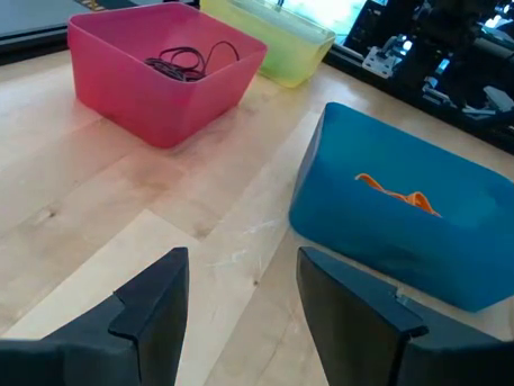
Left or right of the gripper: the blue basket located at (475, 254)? That's right.
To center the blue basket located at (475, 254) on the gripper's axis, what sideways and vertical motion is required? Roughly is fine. Aligning the claw with the blue basket located at (475, 254) in gripper coordinates takes 17 cm right and 6 cm down.
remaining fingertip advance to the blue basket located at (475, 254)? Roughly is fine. The blue basket located at (475, 254) is 12 cm ahead.
